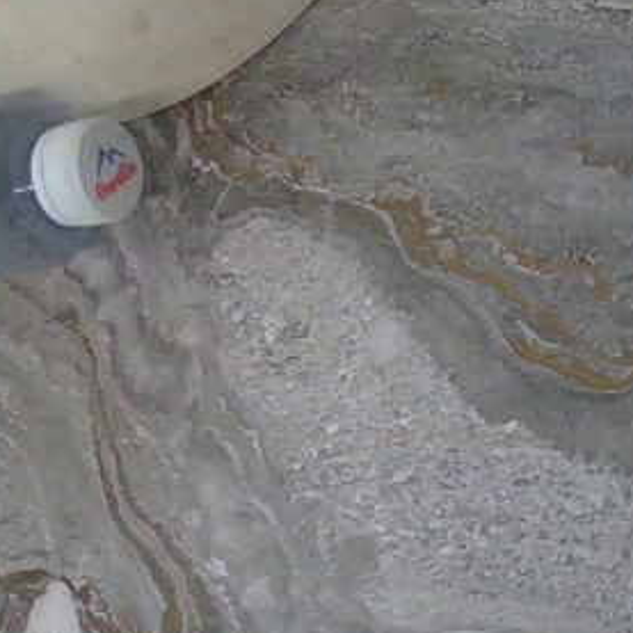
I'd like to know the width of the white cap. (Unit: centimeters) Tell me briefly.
Maybe 3.4 cm.
